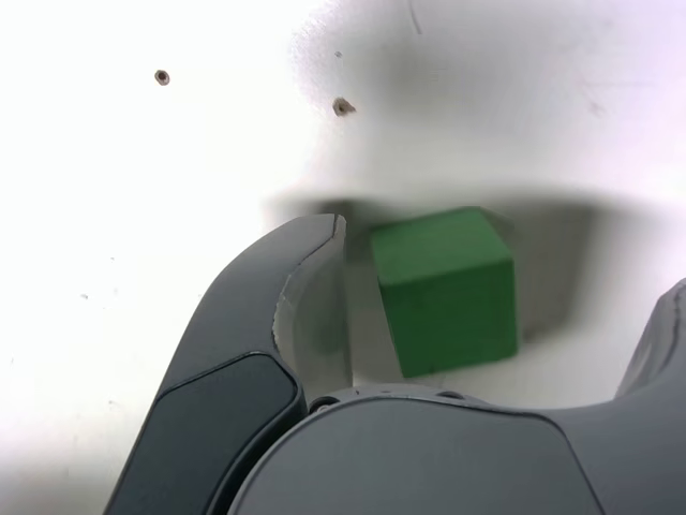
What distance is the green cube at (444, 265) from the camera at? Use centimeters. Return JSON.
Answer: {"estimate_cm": 12.7}
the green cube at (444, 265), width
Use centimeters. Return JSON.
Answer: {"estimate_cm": 4.0}
